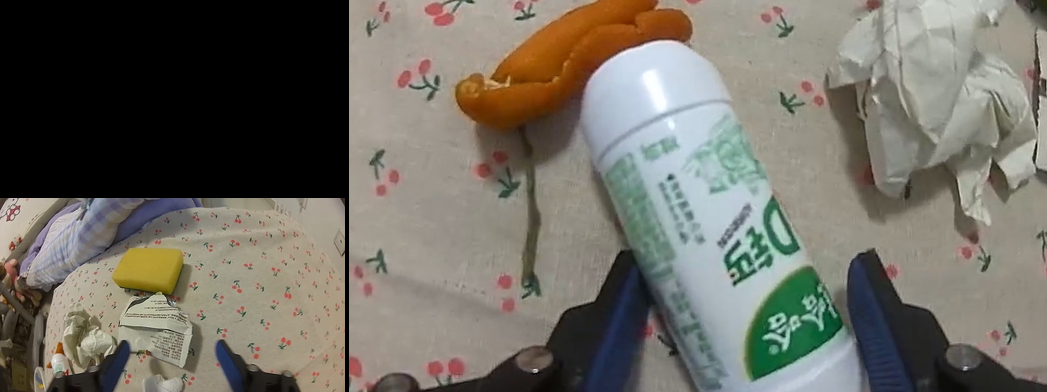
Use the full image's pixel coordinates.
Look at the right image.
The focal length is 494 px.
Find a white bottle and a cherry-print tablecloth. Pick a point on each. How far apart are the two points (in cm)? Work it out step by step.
White bottle: at (723, 248), depth ≈ 10.2 cm
Cherry-print tablecloth: at (367, 1), depth ≈ 13.6 cm
Gap across the image ≈ 15.4 cm
Depth gap = 13.6 − 10.2 = 3.4 cm
Distance = √(gap across the image² + depth gap²) = √(15.4² + 3.4²) = 15.8 cm
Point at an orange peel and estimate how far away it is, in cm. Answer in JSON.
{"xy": [575, 65], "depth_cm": 12.6}
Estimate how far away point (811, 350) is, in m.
0.097
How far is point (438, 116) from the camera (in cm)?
12.5
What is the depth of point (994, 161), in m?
0.165
